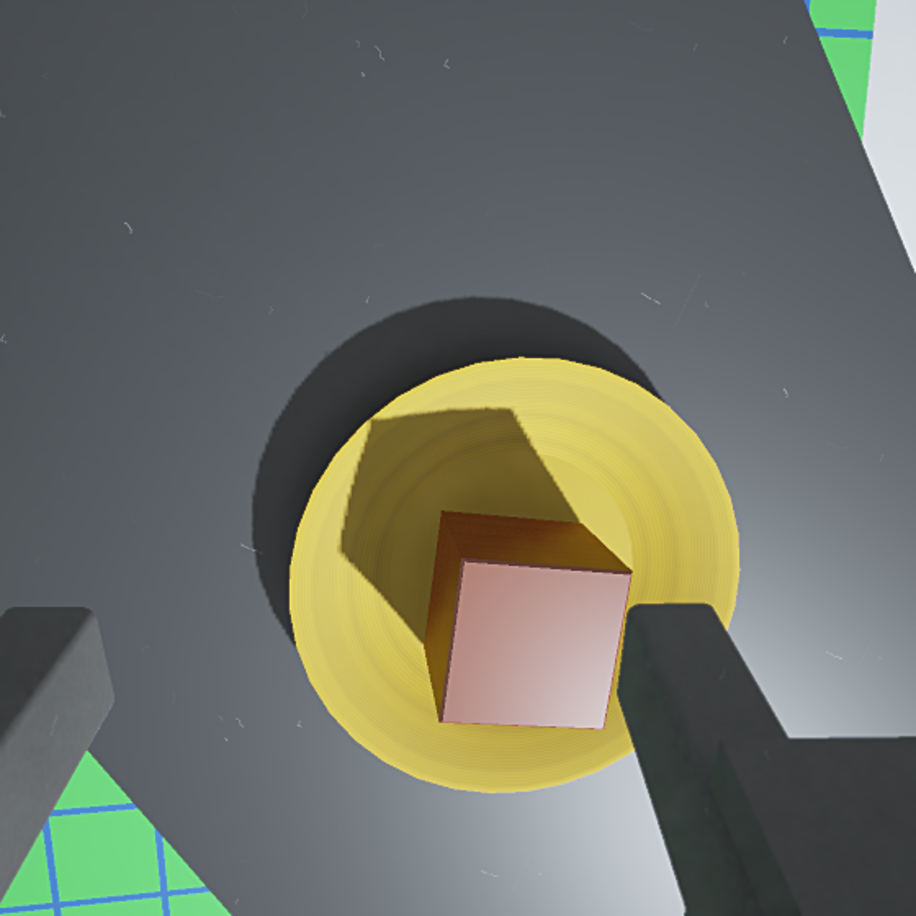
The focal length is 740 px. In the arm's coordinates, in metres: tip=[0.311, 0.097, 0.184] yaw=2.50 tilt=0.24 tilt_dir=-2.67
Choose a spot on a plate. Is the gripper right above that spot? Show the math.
Plate: at (504, 468)
Spot straight below the gripper: (358, 433)
Offset right in the picture ≈ 0.062 m
Offset up in the picture ≈ -0.020 m
Picture right, in the arm's axes = (cos(yaw), sin(yaw)) = (cos(2.50), sin(2.50)) = (-0.801, 0.598)
Picture up, in the arm's axes = (-sin(yaw), cos(yaw)) = (-0.598, -0.801)
Move = offset right × picture right + offset up × picture up = 0.062 × (-0.801, 0.598) + (-0.020) × (-0.598, -0.801) = (-0.038, 0.053) m
New position = tip + move = (0.311, 0.097) + (-0.038, 0.053) = (0.273, 0.150) m
Length of the move = √((-0.038)² + 0.053²) = 0.065 m
Lined up (within 0.02 m)? 0.065 ≥ 0.02, so no
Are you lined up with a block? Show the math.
Block: at (524, 622)
Spot straight below the gripper: (358, 433)
Offset right in the picture ≈ 0.057 m
Offset up in the picture ≈ -0.062 m
Picture right, in the arm's axes = (cos(yaw), sin(yaw)) = (cos(2.50), sin(2.50)) = (-0.801, 0.598)
Picture up, in the arm's axes = (-sin(yaw), cos(yaw)) = (-0.598, -0.801)
Move = offset right × picture right + offset up × picture up = 0.057 × (-0.801, 0.598) + (-0.062) × (-0.598, -0.801) = (-0.009, 0.084) m
New position = tip + move = (0.311, 0.097) + (-0.009, 0.084) = (0.302, 0.181) m
Length of the move = √((-0.009)² + 0.084²) = 0.084 m
Lined up (within 0.02 m)? 0.084 ≥ 0.02, so no
